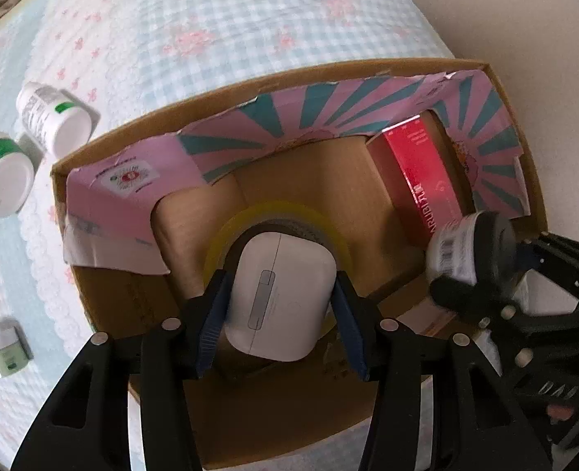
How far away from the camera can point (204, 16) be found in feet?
0.613

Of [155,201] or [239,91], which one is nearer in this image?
[239,91]

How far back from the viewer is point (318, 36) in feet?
0.701

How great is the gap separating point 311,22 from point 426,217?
24.3 cm

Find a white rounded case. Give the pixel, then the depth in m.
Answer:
(276,294), 0.108 m

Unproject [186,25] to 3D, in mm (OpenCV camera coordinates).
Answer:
(-108, -223, 183)

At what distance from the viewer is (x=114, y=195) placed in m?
0.126

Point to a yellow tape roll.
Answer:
[281,216]

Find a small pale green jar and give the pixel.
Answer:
(3, 351)

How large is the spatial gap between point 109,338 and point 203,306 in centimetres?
3.8

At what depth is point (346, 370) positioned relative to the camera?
151 mm

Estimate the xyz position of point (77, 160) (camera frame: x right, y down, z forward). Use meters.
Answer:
(-0.095, -0.032, 0.080)

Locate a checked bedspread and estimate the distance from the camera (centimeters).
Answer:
[198, 22], 18.6 centimeters

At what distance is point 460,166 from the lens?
22.2 cm

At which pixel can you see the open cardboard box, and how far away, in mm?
(88, 290), 91 mm

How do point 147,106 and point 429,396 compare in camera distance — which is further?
point 429,396

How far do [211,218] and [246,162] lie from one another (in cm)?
5.1

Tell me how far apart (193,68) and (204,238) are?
0.528ft

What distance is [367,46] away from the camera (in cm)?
22.6

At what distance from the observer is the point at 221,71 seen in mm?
195

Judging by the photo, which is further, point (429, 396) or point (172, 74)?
point (429, 396)

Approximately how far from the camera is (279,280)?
109mm
